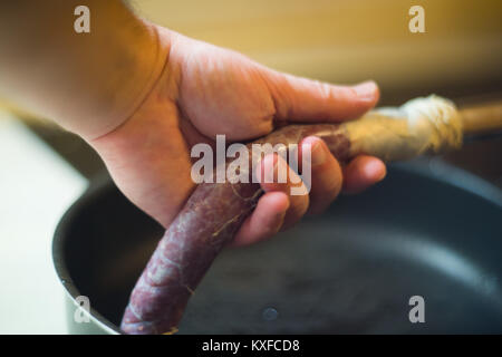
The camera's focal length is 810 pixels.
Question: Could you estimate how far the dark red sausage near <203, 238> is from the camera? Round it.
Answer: It's 45 cm away.

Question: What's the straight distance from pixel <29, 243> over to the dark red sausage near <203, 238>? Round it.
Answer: roughly 14 cm

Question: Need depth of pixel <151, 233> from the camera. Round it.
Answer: Roughly 55 cm from the viewpoint.

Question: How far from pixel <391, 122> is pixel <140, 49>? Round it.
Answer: That's roughly 15 cm.

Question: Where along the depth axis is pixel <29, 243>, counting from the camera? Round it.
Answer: Estimated at 52 cm.

